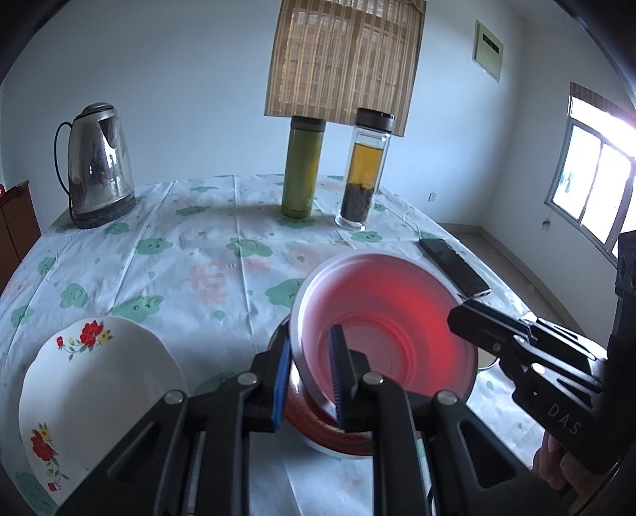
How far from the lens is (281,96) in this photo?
137.5cm

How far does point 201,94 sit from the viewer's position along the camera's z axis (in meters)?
1.164

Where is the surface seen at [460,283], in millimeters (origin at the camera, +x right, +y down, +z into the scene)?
(246, 20, 346)

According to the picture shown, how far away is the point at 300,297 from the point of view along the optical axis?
0.409 feet

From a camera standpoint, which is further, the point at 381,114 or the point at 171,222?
the point at 171,222

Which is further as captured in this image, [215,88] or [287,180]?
[215,88]

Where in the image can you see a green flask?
(302, 167)

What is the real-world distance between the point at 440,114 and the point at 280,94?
4.855 feet

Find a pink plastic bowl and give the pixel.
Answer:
(381, 330)

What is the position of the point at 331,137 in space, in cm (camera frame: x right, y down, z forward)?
(15.9, -102.4, 165.9)

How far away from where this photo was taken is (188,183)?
53.7 cm

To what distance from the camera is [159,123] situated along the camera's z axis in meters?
1.172

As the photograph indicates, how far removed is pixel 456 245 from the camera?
0.464 m

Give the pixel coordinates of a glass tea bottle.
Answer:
[363,171]

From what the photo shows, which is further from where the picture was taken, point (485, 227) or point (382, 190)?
point (485, 227)

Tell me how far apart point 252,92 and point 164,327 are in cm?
166.0

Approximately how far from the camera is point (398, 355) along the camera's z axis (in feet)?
0.538

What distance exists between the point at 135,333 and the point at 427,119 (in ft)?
7.947

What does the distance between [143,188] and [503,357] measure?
726 millimetres

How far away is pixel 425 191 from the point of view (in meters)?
2.191

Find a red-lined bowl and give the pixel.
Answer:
(318,421)

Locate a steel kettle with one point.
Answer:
(97, 167)

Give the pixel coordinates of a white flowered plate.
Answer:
(87,389)
